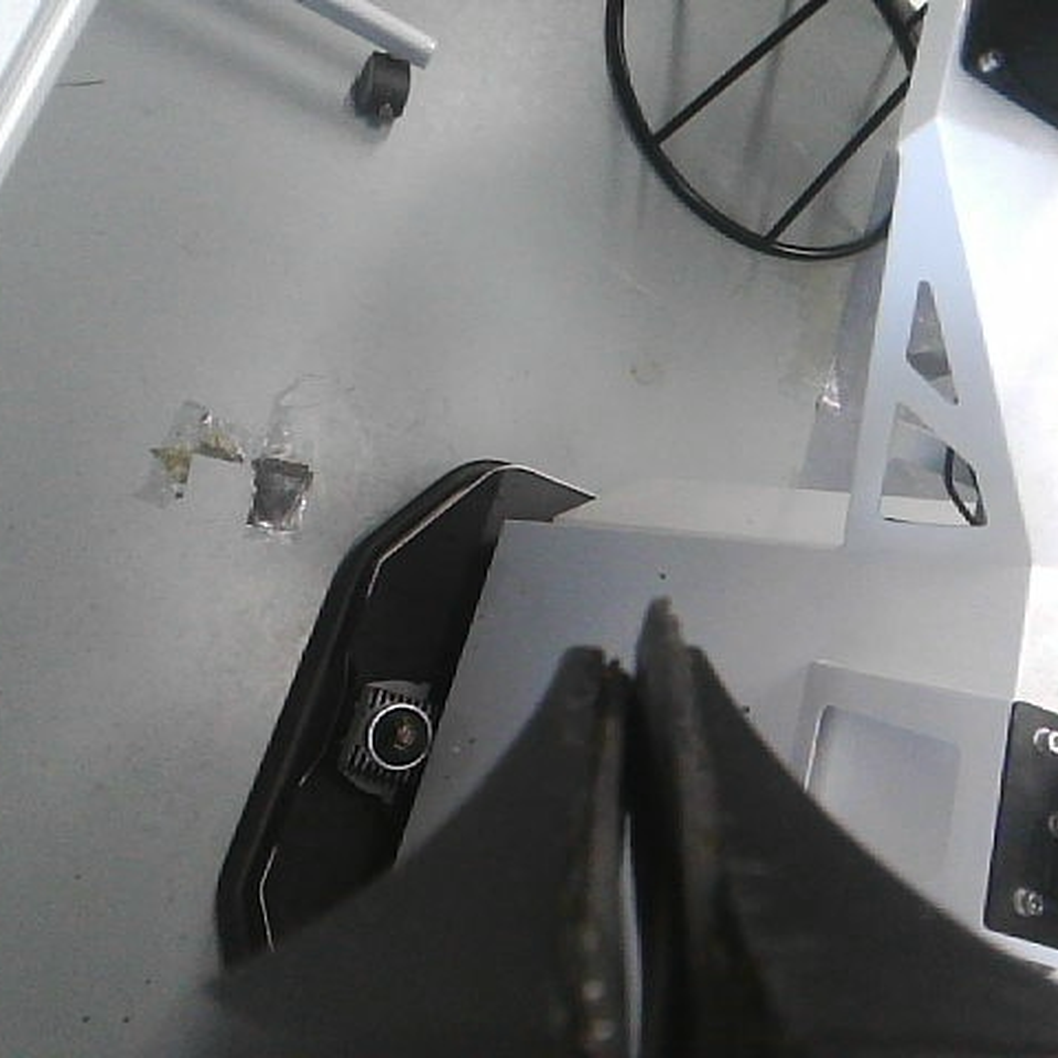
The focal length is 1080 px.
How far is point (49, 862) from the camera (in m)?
0.870
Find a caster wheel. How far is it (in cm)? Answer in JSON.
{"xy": [384, 82], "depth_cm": 110.5}
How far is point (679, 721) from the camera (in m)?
0.101
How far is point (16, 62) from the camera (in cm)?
33.1
